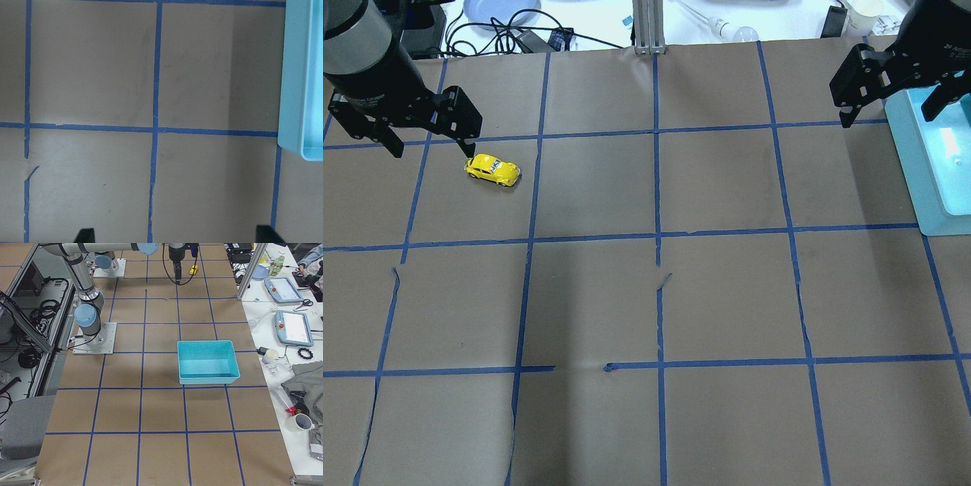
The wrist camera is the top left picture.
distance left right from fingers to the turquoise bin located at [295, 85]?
Right by 8.7 inches.
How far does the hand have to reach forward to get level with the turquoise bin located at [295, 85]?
About 11.2 inches.
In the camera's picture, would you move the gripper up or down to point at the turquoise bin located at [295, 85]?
Up.
